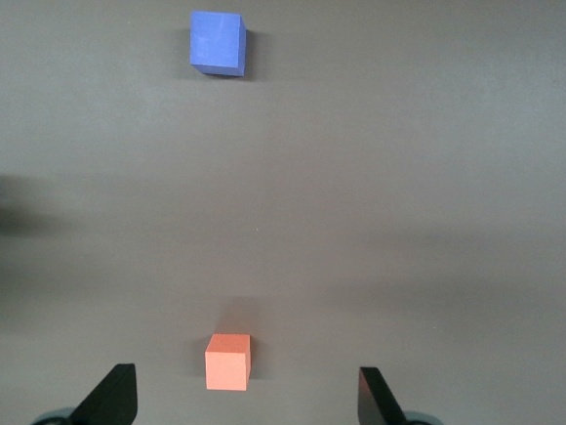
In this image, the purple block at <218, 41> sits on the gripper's left.
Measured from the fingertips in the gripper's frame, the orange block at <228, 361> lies 56 millimetres left, 175 millimetres down and 385 millimetres forward.
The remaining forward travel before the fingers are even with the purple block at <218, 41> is 325 millimetres.
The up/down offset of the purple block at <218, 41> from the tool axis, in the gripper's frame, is 260 millimetres up.
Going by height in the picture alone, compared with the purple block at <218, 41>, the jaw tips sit lower.
